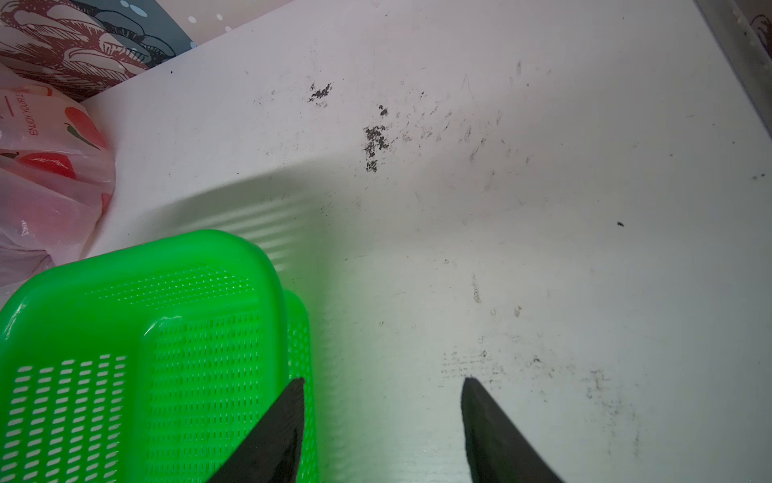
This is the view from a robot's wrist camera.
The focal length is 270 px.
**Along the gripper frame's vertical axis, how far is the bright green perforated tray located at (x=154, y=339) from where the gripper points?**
Go 0.131 m down.

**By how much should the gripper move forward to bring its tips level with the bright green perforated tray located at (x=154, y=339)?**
Approximately 0.149 m.

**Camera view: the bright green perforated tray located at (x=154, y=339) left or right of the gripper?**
Easy: left.

